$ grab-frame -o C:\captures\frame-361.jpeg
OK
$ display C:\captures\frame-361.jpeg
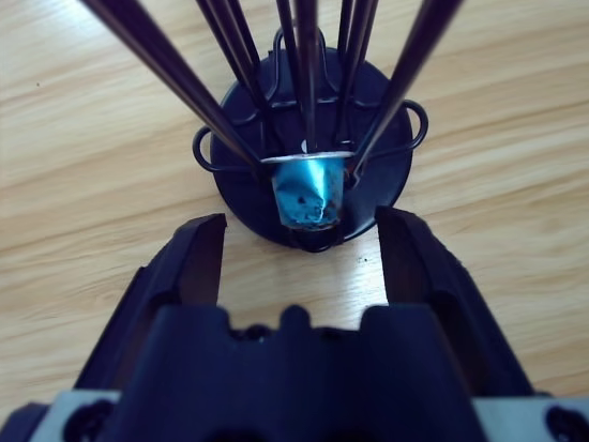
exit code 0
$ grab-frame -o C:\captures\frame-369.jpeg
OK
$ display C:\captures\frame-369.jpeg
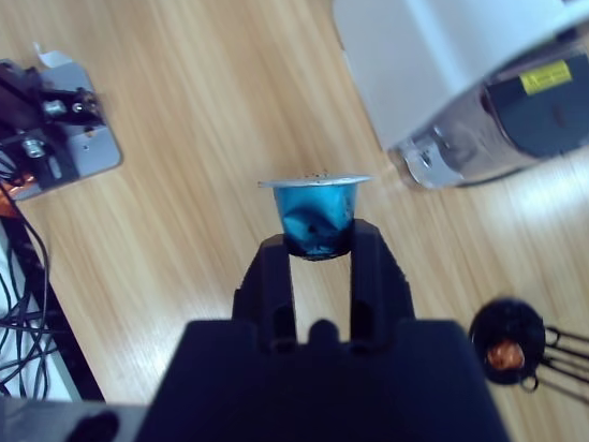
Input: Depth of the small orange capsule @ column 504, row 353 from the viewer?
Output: About 33.7 cm
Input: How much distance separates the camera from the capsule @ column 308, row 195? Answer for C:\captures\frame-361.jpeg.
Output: About 11.5 cm
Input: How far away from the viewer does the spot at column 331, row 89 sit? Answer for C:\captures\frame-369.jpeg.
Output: About 38.2 cm
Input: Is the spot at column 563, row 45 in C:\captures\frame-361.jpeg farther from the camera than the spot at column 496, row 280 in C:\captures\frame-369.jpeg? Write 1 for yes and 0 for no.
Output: 0
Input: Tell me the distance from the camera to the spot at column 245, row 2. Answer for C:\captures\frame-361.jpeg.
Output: About 18.8 cm
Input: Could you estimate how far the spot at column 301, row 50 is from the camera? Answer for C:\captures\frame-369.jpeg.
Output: About 38.2 cm
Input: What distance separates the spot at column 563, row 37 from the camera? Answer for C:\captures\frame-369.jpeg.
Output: About 20.8 cm
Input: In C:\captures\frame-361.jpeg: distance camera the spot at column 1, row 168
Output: About 19.5 cm
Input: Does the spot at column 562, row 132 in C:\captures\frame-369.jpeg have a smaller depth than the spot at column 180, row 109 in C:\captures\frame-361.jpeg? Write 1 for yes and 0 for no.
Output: 0
